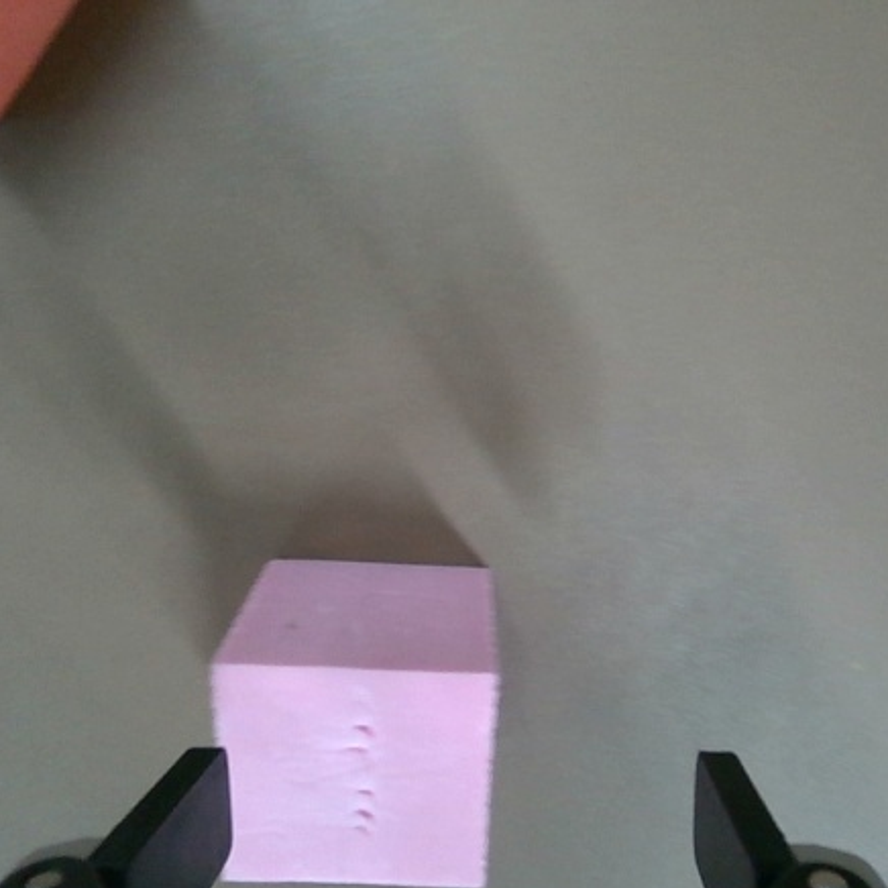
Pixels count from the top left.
The along-axis distance from the fingertips to the pink block works out to 15 mm.
Centering the tool tip on the pink block calls for a sideways translation of 24 mm left.
Looking through the wrist camera, the vertical separation between the gripper's forward line and the pink block is 5 mm up.
